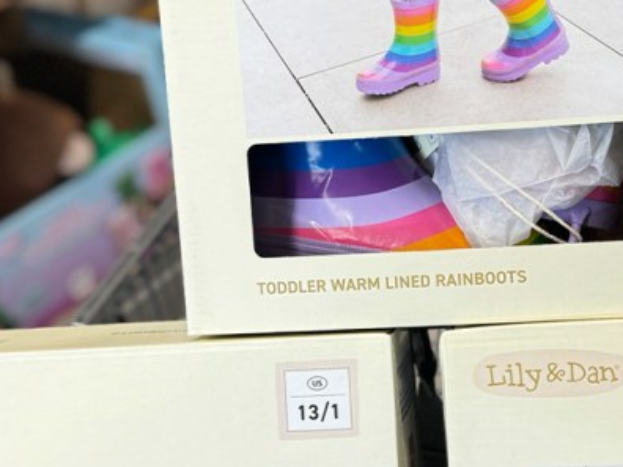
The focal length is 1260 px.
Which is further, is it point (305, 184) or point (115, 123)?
point (115, 123)

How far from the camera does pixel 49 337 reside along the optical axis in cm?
89

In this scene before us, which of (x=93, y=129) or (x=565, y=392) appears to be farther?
(x=93, y=129)

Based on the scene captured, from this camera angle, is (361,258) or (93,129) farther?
(93,129)

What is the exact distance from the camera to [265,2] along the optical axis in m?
0.77

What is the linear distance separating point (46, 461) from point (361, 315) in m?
0.22

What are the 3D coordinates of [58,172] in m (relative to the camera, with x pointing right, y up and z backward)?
(-0.47, 0.11, -2.44)

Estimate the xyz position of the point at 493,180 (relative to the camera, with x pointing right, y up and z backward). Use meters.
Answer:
(0.11, 0.03, -0.78)

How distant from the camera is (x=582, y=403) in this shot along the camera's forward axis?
73cm

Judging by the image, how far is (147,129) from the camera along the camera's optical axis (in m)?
2.55

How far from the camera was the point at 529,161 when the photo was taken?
77 cm

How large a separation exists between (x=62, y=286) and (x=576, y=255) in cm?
176

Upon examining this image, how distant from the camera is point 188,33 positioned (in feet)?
2.56

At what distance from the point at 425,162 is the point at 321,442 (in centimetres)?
19

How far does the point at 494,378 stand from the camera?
74cm

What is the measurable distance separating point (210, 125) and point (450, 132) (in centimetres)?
15

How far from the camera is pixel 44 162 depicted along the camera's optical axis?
2.41m

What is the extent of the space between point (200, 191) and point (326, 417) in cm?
16

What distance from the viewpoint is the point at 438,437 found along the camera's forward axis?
0.89 m

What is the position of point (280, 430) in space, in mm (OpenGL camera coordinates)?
(-19, -120, -768)

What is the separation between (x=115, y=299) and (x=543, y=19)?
60 cm
